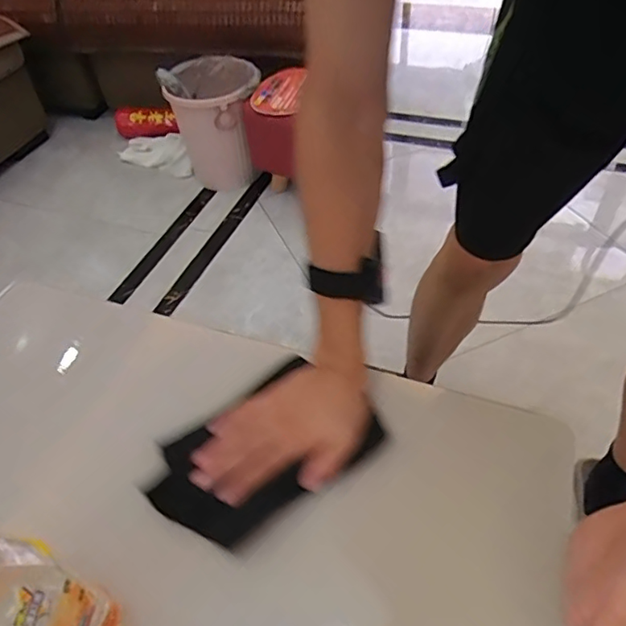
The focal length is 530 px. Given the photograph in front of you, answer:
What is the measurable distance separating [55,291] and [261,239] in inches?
20.36

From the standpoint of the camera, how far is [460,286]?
68.3 cm

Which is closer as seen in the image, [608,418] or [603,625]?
[603,625]

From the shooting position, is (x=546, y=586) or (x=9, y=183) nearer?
(x=546, y=586)

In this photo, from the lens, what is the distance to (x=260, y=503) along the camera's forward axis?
438 millimetres

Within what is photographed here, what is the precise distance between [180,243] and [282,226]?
272mm

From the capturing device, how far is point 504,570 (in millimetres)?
832

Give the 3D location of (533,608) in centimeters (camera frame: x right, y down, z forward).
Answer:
(34.2, 45.8, 82.6)

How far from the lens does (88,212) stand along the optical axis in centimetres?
149.3

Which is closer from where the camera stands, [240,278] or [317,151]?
[317,151]

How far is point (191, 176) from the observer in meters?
1.60

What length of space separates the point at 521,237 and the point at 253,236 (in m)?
0.90

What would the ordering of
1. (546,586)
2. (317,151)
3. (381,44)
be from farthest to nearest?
(546,586)
(317,151)
(381,44)

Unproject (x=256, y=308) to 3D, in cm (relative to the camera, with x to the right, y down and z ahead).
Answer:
(-13.3, -1.0, 124.8)

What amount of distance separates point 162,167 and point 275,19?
1.781ft

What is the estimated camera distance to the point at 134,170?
1.63 meters

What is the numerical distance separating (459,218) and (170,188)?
1.12 m

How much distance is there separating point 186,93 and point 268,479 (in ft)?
4.07

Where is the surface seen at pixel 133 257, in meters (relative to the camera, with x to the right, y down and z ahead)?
(-0.462, -0.142, 1.375)

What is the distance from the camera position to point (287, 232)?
1381 mm

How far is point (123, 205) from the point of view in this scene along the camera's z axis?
151.1cm

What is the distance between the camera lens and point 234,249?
1.39 meters

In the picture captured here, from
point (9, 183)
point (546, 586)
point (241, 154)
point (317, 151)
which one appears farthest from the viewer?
point (9, 183)
